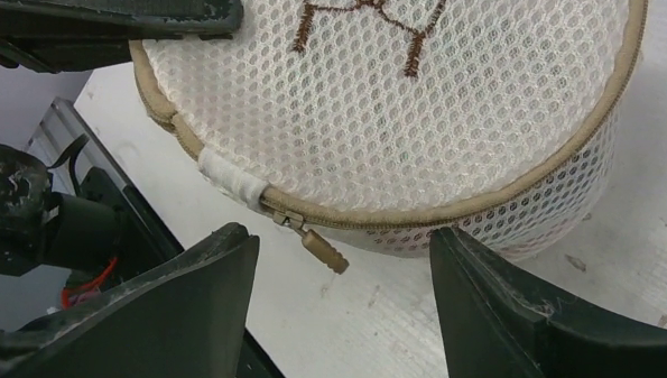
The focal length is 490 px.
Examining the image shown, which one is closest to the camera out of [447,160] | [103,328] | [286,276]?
[103,328]

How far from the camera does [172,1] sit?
0.16 metres

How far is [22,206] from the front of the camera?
0.37 meters

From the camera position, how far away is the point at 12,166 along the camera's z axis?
1.222 feet

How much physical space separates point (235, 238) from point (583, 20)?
0.11m

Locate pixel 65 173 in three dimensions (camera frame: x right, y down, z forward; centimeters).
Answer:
(-30.7, -1.8, 56.6)

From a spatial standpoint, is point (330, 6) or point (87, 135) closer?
point (330, 6)

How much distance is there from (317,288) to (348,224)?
7.38 inches

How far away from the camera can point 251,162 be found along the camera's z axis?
0.486 feet

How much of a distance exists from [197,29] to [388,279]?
184mm

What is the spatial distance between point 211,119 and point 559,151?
103 mm

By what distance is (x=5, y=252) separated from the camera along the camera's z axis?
1.215 ft

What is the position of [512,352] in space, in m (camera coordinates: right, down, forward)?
(0.029, 0.026, 0.078)

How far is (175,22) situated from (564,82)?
12.1 cm

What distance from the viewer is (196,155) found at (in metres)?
0.15

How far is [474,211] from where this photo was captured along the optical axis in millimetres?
134

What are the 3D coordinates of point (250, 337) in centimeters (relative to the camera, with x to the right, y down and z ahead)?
(-5.7, 10.2, 34.2)

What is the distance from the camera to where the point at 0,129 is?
64.3cm

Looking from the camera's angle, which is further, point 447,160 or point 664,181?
point 664,181

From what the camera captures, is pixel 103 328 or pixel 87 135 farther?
pixel 87 135

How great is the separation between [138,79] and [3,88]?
0.59 m

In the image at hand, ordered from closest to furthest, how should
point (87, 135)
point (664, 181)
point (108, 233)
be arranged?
point (664, 181) < point (108, 233) < point (87, 135)

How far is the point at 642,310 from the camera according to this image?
209mm
